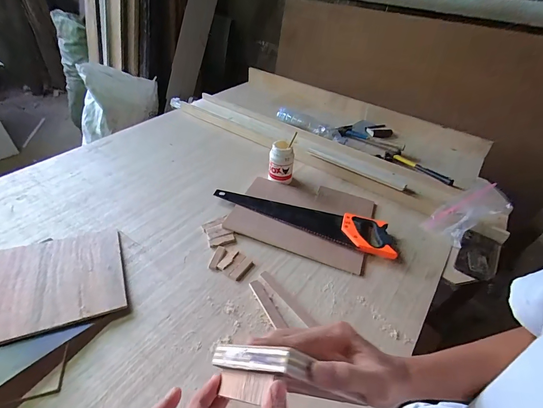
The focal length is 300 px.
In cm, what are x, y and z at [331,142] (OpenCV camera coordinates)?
(22.5, -23.0, 112.1)

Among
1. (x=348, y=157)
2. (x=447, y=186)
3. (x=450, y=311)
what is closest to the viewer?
(x=447, y=186)

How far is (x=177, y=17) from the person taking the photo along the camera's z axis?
1.940 meters

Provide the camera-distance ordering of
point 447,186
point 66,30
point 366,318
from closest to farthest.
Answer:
1. point 366,318
2. point 447,186
3. point 66,30

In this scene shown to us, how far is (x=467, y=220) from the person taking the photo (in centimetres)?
83.1

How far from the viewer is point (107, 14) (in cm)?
191.3

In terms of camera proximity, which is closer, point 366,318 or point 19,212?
point 366,318

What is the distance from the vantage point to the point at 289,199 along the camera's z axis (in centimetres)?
91.1

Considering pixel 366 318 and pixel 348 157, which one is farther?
pixel 348 157

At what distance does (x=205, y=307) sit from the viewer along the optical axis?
2.129 feet

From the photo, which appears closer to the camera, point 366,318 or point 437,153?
point 366,318

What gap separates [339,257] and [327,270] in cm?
5.1

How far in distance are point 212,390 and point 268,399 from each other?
7.0 cm

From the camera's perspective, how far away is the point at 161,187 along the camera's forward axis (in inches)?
37.43

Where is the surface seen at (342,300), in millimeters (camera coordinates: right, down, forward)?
(161, 220, 679)

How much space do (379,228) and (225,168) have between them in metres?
0.539

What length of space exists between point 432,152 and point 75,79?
2.547m

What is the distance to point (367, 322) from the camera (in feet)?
2.107

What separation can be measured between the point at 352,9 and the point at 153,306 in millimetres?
1501

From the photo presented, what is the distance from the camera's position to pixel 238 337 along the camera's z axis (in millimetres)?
600

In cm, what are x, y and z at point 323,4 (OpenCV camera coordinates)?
(25.6, -97.1, 146.0)

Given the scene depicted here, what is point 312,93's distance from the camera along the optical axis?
140.3 centimetres

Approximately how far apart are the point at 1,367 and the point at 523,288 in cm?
80.1
